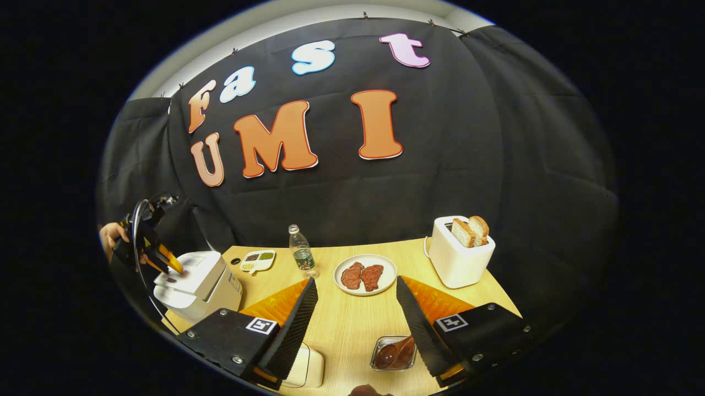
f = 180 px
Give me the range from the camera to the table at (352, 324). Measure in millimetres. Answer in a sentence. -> Relative to the camera, the table at (352, 324) sits at a depth of 337 mm.
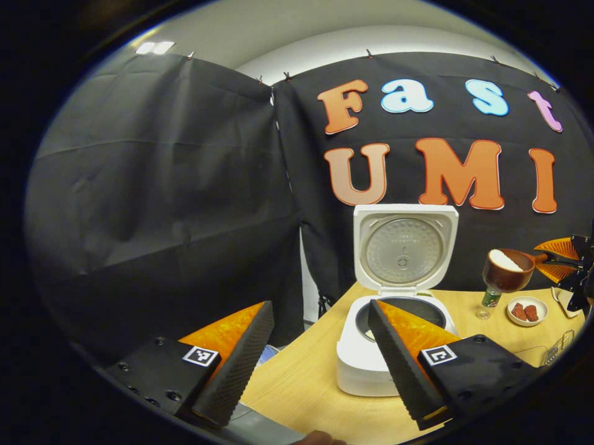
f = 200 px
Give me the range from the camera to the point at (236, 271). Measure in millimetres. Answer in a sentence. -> Relative to the camera, the point at (236, 271) sits at a depth of 790 mm.
